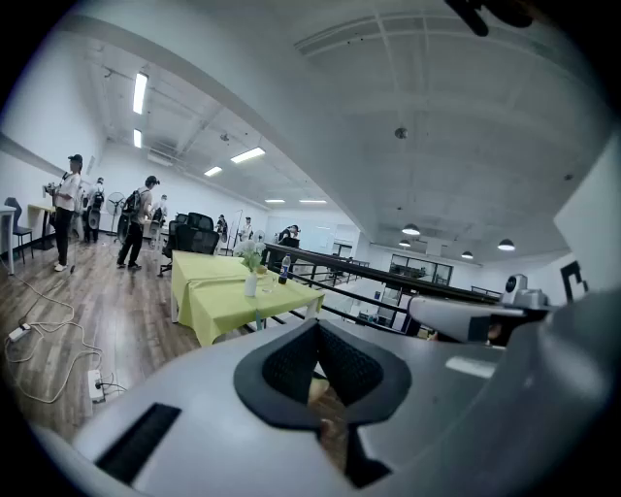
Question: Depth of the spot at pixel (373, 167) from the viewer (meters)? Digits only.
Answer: 3.03

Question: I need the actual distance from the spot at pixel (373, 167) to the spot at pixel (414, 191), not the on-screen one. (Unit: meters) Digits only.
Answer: 1.42

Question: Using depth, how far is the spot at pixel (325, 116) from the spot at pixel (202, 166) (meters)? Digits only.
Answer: 5.15

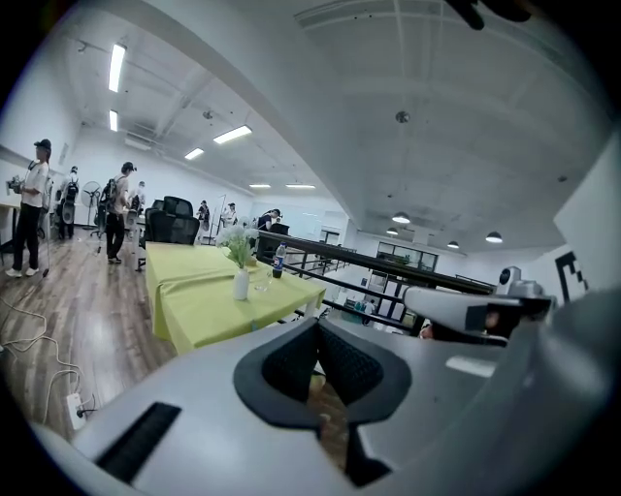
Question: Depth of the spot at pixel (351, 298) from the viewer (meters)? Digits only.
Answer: 5.85

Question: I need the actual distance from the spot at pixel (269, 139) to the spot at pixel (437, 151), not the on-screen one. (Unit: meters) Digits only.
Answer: 3.90

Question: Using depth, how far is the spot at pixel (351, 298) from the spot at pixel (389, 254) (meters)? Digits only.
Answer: 2.61

